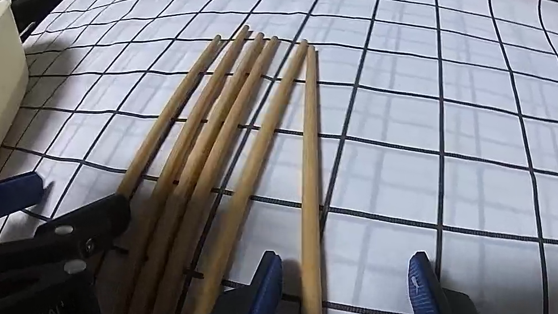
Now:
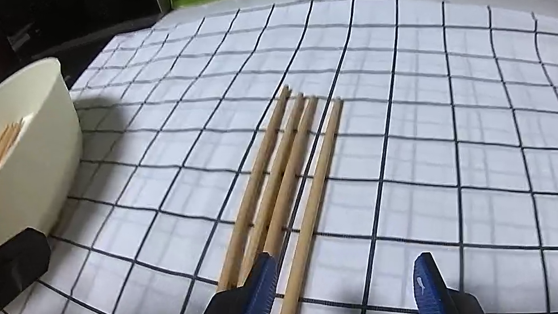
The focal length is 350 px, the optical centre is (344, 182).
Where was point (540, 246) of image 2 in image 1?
[539, 237]
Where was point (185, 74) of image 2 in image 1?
[143, 15]
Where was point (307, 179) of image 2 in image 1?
[252, 130]
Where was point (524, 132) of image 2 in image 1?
[524, 99]
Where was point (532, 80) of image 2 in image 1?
[533, 45]
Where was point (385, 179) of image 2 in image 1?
[349, 136]
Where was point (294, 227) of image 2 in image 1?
[228, 189]
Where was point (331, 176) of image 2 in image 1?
[282, 129]
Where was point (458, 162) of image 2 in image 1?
[443, 123]
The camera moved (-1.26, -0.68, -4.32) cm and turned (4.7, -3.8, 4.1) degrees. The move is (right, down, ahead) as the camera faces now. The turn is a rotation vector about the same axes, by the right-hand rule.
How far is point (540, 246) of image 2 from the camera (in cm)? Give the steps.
In image 1: (539, 237)
Lens distortion: too large to triangulate
Depth: about 16.9 cm
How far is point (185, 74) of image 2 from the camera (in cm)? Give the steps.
In image 1: (143, 15)
Lens distortion: too large to triangulate
Depth: about 32.0 cm
